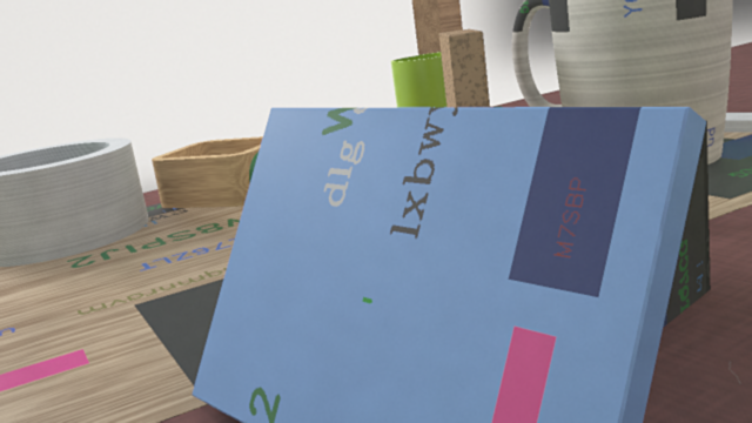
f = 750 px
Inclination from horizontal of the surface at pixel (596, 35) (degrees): 88
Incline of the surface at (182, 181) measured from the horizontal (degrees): 90
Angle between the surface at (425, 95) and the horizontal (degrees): 89
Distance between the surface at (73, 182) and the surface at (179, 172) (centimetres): 8.0
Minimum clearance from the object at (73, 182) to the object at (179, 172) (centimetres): 1.4
